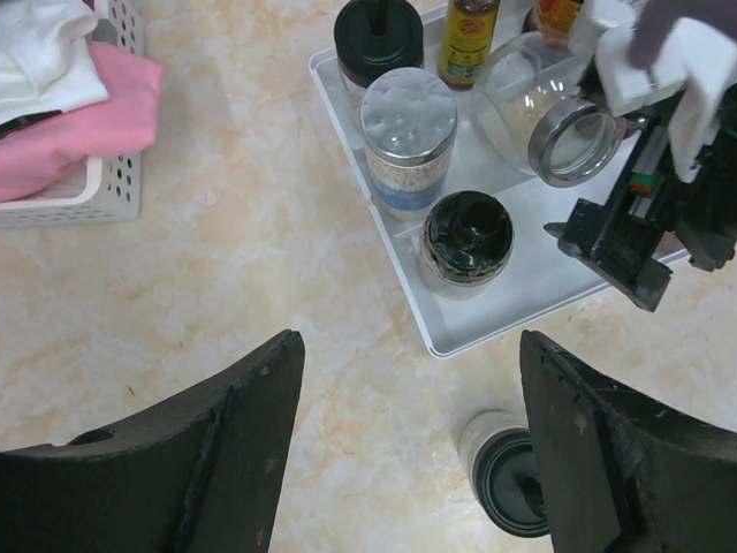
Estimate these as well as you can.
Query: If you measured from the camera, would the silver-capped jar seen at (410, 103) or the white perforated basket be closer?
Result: the silver-capped jar
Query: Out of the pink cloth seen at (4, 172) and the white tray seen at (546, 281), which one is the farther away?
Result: the white tray
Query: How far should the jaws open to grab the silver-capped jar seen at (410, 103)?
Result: around 5.1 centimeters
